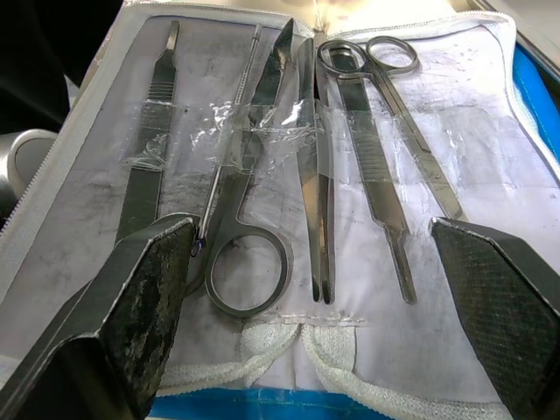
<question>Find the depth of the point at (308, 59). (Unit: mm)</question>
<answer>144 mm</answer>
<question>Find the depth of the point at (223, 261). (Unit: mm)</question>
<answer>94 mm</answer>
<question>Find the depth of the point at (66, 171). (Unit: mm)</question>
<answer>112 mm</answer>
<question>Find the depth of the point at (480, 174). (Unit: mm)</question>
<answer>111 mm</answer>
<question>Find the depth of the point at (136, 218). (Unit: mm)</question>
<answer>100 mm</answer>
